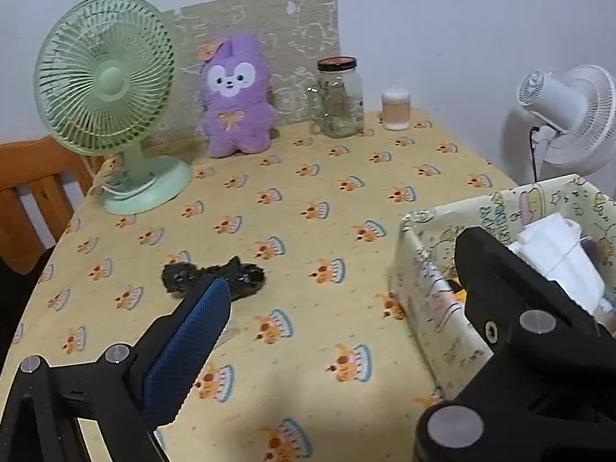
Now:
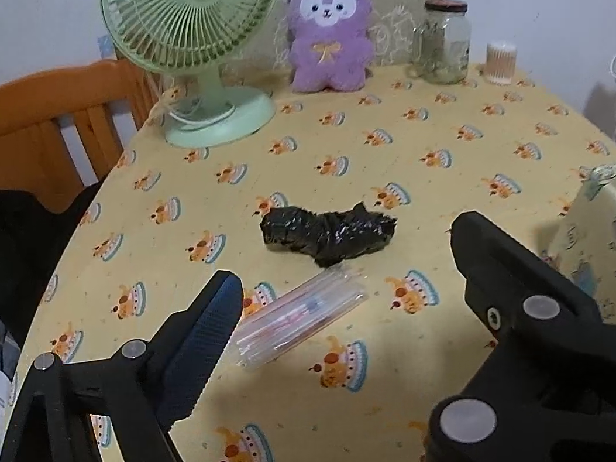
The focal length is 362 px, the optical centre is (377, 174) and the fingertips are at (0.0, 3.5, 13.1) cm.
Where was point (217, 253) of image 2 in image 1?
[136, 302]
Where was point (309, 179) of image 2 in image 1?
[208, 238]
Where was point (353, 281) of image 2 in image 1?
[233, 320]
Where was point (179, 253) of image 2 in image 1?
[109, 303]
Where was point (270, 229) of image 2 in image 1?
[166, 281]
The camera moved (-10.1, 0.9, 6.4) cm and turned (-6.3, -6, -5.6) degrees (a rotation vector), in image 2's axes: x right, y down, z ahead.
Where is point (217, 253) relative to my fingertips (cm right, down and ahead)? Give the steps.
In image 1: (136, 302)
Lens distortion: too large to triangulate
Estimated depth: about 29.1 cm
Right of the camera: about -14.1 cm
Down from the camera: about 7.0 cm
From the fingertips = (right, down, depth) - fingertips = (-14.1, 7.0, 29.1) - (0.0, 3.5, 13.1) = (-14.1, 3.5, 16.0) cm
Between the fingers? no
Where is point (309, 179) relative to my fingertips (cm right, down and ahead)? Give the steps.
In image 1: (208, 238)
Lens distortion: too large to triangulate
Estimated depth: about 38.1 cm
Right of the camera = (x - centre x) * depth / focal length = (309 - 377) * 38.1 / 362 = -7.2 cm
Down from the camera = (y - centre y) * depth / focal length = (179 - 174) * 38.1 / 362 = 0.5 cm
From the fingertips = (right, down, depth) - fingertips = (-7.2, 0.5, 38.1) - (0.0, 3.5, 13.1) = (-7.2, -3.0, 25.0) cm
Between the fingers? no
